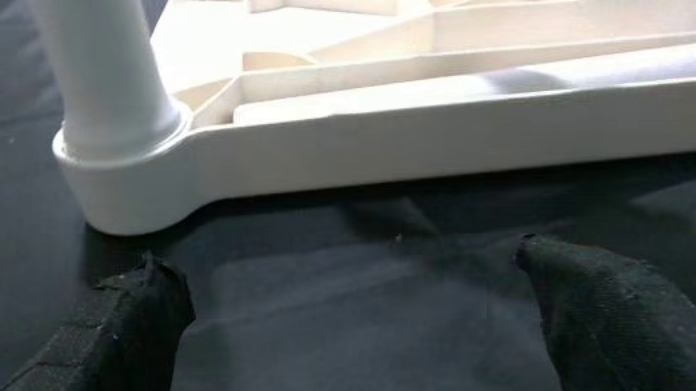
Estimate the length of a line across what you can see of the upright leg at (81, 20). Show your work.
True size ≈ 3.2 cm
Endpoints: (40, 32), (140, 3)
Apparent size = √((140 - 40)² + (32 - 3)²) = 104 px
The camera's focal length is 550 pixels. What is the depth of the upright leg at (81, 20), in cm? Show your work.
Depth = focal length · true size / apparent size = 550 · 3.2 / 104 = 16.9 cm
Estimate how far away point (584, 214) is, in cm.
20.5
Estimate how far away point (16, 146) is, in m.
0.264
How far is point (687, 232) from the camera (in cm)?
19.4
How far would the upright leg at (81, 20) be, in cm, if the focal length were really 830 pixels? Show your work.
Depth = focal length · true size / apparent size = 830 · 3.2 / 104 = 25.5 cm
